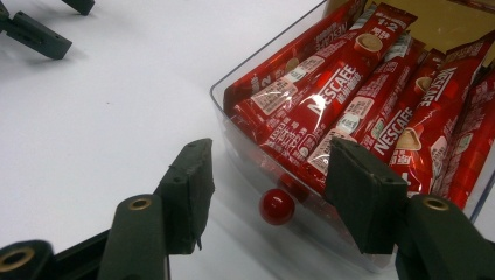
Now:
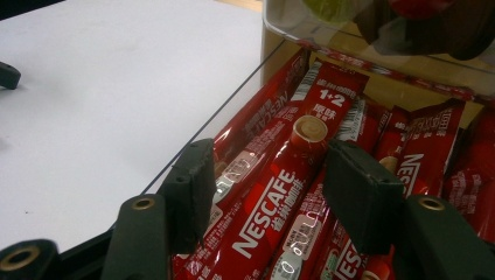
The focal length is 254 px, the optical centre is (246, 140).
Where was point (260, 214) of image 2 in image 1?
[329, 89]
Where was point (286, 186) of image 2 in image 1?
[349, 75]
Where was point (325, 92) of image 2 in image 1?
[382, 20]
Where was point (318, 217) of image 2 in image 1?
[371, 97]
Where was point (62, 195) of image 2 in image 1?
[138, 93]
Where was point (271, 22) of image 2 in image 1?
out of view
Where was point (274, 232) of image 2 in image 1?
[338, 103]
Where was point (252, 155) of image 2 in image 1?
[320, 58]
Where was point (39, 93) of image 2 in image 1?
[110, 19]
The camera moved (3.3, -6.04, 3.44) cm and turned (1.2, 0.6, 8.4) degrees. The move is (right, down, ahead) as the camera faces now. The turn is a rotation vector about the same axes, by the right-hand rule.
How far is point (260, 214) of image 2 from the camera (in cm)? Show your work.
Match in image 1: (329, 89)
Lens distortion: small
With the camera's turn undone = (329, 89) rotated by (-1.2, -0.6, -8.4) degrees = (318, 83)
Disparity in y = 83 − 214 = -131 px
Pixels from centre = 83 − 140 = -57 px
Depth = (focal length × move down − pixels from centre × move ahead) ÷ disparity = (254 × (-6.04) − (-57) × 3.44) ÷ (-131) = (-1534.16 − (-196.08)) ÷ (-131) = -1338.08 ÷ (-131) = 10.2 cm
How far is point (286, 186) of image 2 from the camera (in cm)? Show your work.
Match in image 1: (349, 75)
Lens distortion: small
With the camera's turn undone = (349, 75) rotated by (-1.2, -0.6, -8.4) degrees = (335, 67)
Disparity in y = 67 − 186 = -119 px
Pixels from centre = 67 − 140 = -73 px
Depth = (focal length × move down − pixels from centre × move ahead) ÷ disparity = (254 × (-6.04) − (-73) × 3.44) ÷ (-119) = (-1534.16 − (-251.12)) ÷ (-119) = -1283.04 ÷ (-119) = 10.8 cm
